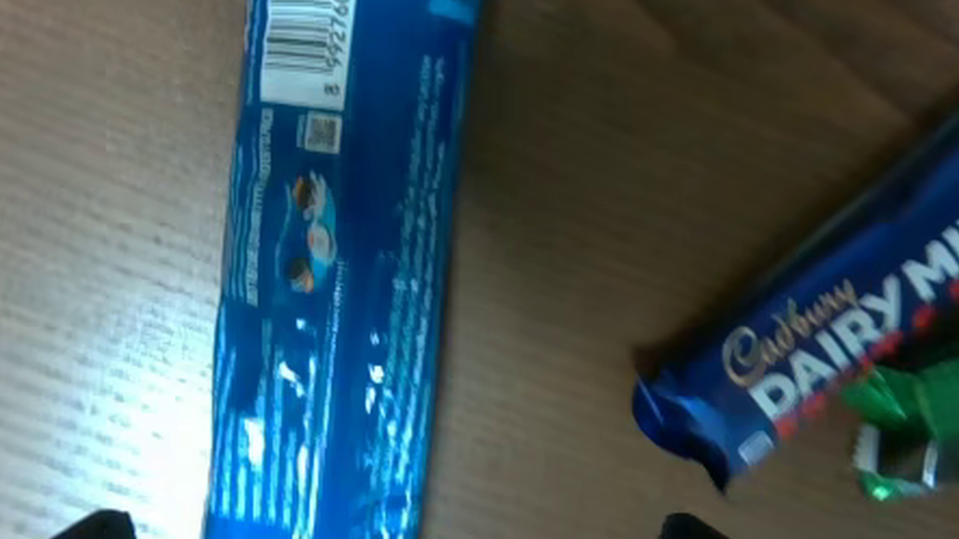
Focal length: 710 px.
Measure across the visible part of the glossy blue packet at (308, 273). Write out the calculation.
True span ≈ 4.6 cm
Edges: (225, 265), (442, 288)
Span in the image = sqrt((442 - 225)^2 + (288 - 265)^2) = 218 px
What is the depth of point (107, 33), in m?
0.153
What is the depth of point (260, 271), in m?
0.144
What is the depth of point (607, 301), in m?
0.171
